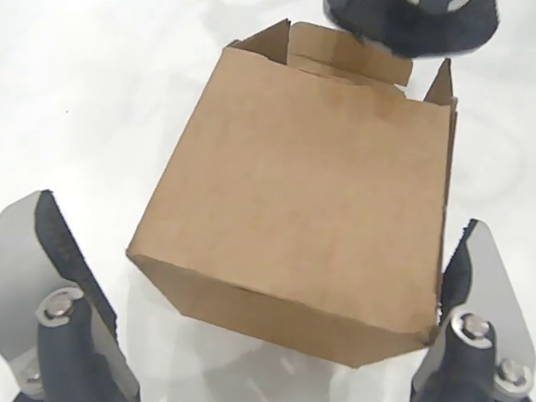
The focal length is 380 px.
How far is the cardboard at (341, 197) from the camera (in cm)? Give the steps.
True size ≈ 7.9 cm
Edge pixels: (175, 150), (443, 227)
Size in pixels = sqrt((443 - 175)^2 + (227 - 150)^2) = 279 px
Depth = focal length * true size / size in pixels = 380 * 7.9 / 279 = 10.8 cm
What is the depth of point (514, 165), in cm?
21.6
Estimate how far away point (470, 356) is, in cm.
7.6
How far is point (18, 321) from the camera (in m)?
0.074
